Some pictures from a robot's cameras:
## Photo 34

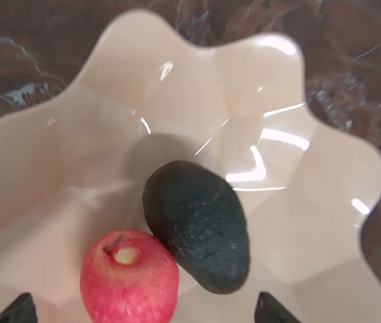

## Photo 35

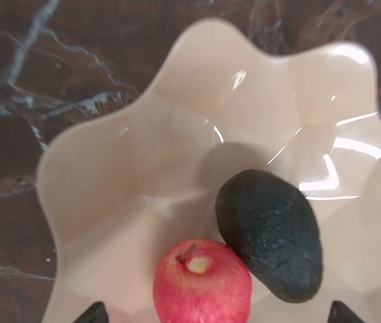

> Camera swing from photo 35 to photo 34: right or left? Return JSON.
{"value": "right"}
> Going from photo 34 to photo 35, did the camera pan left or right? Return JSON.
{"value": "left"}
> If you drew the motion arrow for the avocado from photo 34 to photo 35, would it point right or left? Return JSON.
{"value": "right"}
